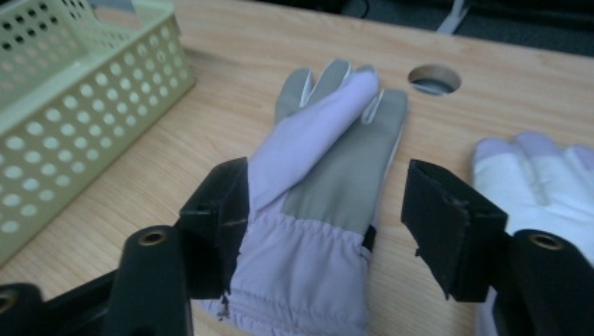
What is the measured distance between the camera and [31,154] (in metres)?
0.22

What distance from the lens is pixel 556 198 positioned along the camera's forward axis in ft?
0.56

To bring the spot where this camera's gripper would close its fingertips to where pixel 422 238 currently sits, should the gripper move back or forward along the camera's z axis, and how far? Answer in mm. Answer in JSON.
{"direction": "back", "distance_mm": 22}

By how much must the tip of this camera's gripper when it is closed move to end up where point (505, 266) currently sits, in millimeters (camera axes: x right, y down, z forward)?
(39, 16, -44)

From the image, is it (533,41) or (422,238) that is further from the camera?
(533,41)

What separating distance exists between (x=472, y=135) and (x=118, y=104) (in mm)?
304

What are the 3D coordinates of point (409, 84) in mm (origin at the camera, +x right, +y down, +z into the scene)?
(113, -83, 303)

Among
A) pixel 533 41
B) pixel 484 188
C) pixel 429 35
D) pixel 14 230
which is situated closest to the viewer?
pixel 484 188

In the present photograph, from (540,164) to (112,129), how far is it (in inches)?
12.88

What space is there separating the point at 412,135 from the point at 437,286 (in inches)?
4.99

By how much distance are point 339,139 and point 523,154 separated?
12.5cm

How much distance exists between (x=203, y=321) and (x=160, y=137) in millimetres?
179

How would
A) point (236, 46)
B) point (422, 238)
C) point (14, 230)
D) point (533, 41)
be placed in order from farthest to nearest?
1. point (533, 41)
2. point (236, 46)
3. point (14, 230)
4. point (422, 238)

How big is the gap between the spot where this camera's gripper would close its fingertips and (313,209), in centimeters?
8.5

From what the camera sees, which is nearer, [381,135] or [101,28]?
[381,135]

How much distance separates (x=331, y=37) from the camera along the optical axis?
36.9 centimetres

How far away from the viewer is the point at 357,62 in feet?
1.09

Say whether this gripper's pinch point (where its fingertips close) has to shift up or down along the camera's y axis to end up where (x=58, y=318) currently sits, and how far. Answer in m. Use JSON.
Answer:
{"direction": "down", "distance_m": 0.021}

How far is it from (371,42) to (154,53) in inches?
9.19

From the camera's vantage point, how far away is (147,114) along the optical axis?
29.5cm

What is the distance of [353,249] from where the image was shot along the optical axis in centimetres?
17.9

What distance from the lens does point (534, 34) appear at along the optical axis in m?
1.30

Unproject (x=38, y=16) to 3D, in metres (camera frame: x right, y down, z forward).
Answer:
(-0.298, -0.175, 0.350)

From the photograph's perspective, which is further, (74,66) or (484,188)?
(74,66)

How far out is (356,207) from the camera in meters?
0.20

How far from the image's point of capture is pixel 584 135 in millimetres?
242

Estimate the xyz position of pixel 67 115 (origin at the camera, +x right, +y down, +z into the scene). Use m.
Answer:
(-0.173, -0.040, 0.229)
